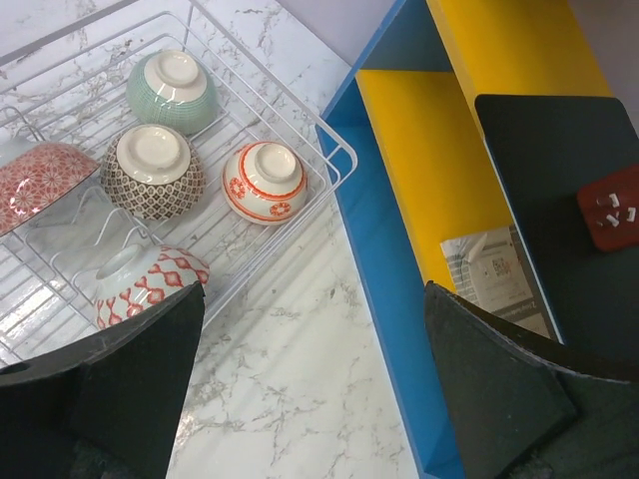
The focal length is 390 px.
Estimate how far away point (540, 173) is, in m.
0.321
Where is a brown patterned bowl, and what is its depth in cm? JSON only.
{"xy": [152, 174], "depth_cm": 40.4}
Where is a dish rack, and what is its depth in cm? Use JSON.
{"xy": [70, 102], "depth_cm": 47.5}
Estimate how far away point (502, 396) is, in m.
0.088
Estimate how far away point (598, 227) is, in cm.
31.5
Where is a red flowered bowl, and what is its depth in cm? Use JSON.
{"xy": [52, 169], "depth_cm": 33.1}
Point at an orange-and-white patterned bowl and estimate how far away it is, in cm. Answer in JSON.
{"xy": [265, 182], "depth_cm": 45.2}
